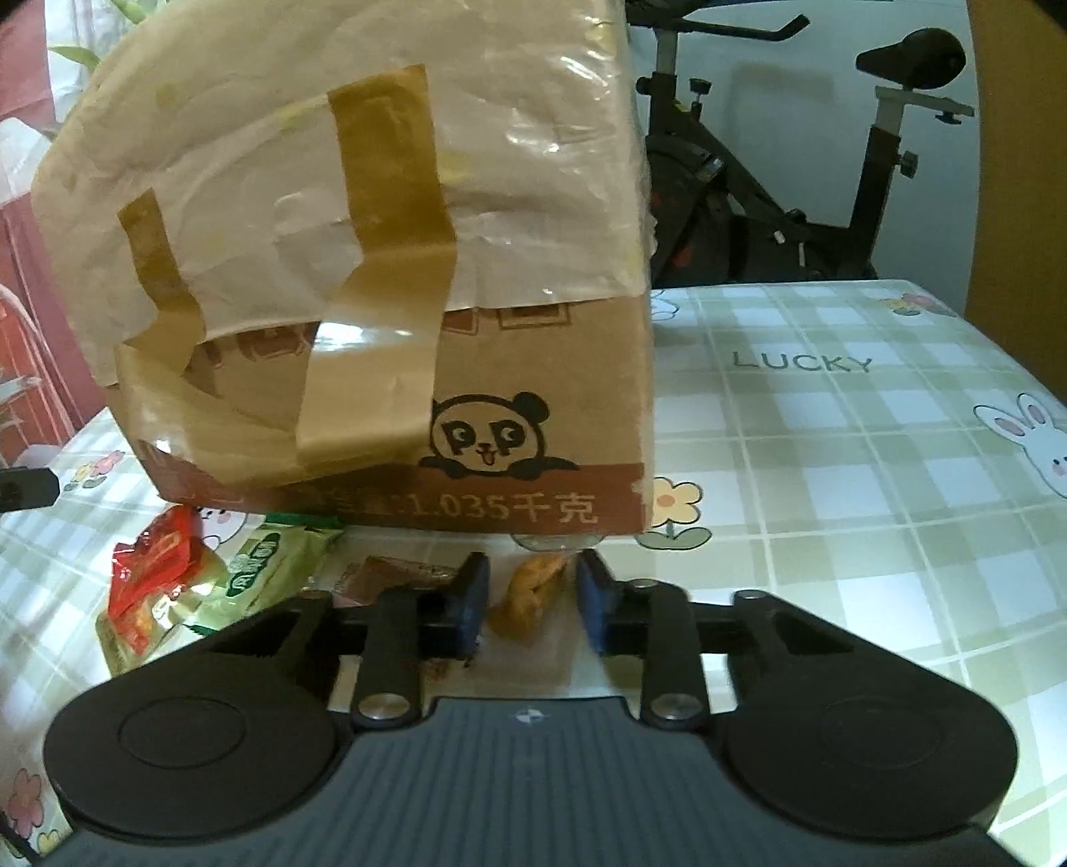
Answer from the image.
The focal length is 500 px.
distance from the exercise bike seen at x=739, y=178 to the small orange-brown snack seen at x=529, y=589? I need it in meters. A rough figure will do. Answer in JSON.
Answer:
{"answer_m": 1.12}
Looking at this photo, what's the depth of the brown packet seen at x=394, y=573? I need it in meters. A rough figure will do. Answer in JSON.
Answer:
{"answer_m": 0.18}
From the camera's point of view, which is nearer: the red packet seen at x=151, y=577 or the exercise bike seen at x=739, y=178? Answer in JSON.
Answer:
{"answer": "red packet"}
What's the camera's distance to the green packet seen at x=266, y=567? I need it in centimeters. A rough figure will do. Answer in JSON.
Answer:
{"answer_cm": 17}
